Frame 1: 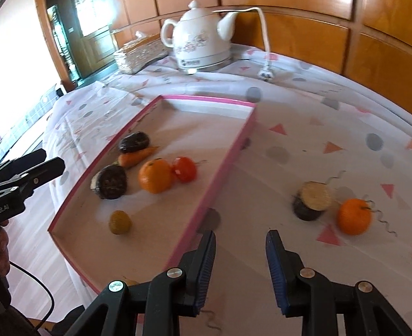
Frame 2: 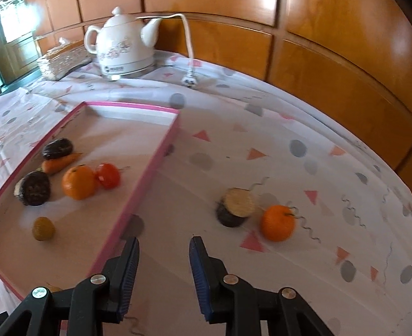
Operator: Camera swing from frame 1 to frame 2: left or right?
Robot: right
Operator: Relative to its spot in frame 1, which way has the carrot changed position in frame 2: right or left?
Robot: left
